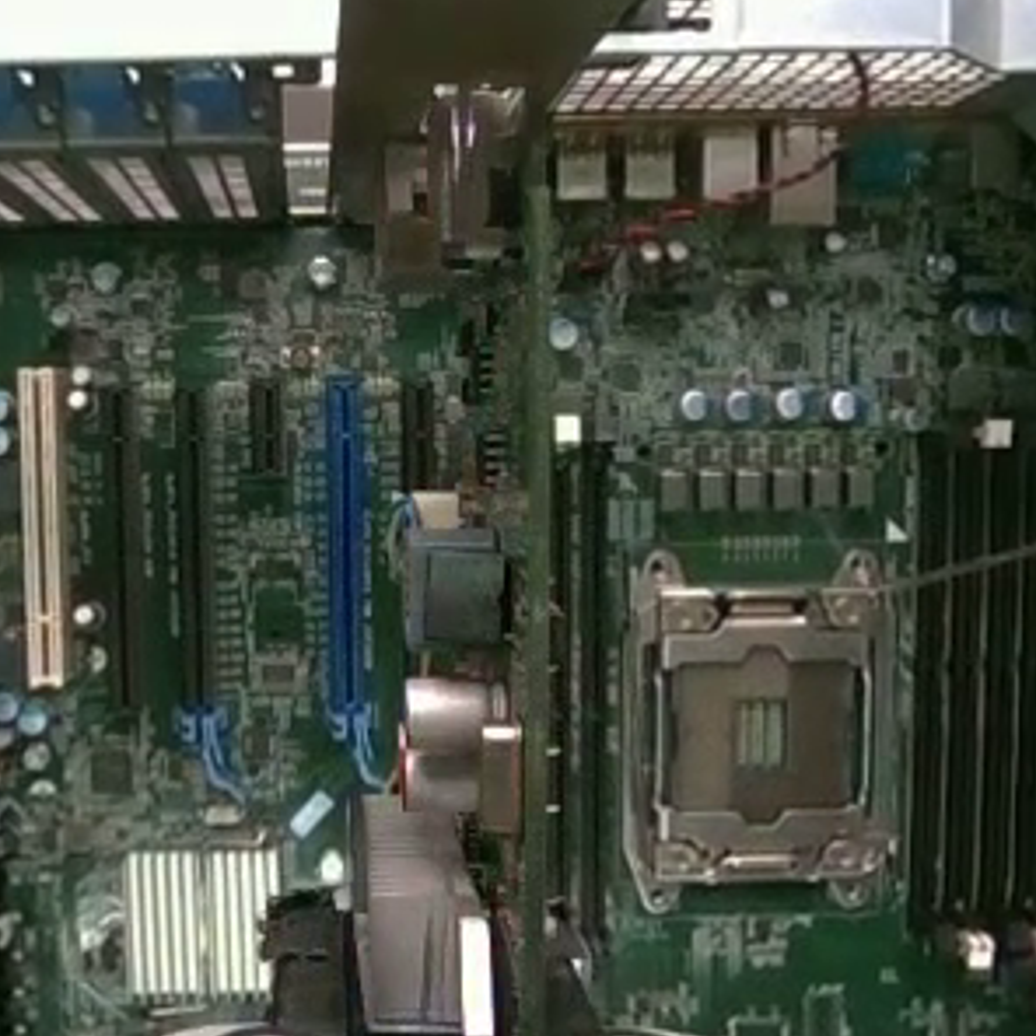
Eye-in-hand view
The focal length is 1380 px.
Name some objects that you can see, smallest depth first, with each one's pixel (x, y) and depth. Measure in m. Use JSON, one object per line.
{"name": "black memory slot", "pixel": [120, 414], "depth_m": 0.376}
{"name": "black memory slot", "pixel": [418, 404], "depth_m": 0.376}
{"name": "black memory slot", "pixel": [267, 442], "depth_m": 0.377}
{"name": "blue expansion slot", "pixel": [344, 446], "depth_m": 0.378}
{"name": "black memory slot", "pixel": [971, 481], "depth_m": 0.380}
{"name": "black memory slot", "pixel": [1009, 498], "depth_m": 0.380}
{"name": "black memory slot", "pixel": [194, 575], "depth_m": 0.381}
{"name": "black memory slot", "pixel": [932, 607], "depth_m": 0.384}
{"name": "silver CPU socket", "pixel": [750, 715], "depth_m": 0.385}
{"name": "black memory slot", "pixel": [565, 771], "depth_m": 0.386}
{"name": "silver heatsink", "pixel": [194, 918], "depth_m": 0.387}
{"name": "black memory slot", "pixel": [593, 834], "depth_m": 0.388}

